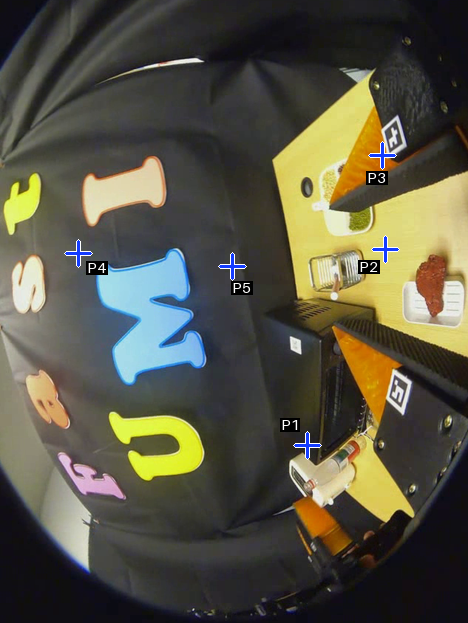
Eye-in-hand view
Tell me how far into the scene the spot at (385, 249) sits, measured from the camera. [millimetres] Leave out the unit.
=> 351
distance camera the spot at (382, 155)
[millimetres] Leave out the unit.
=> 65
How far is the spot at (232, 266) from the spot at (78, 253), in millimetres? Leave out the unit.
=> 493
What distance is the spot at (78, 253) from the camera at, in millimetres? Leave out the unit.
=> 496
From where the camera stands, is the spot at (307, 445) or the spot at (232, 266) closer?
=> spot at (307, 445)
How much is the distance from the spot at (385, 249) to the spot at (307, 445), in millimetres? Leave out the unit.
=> 464
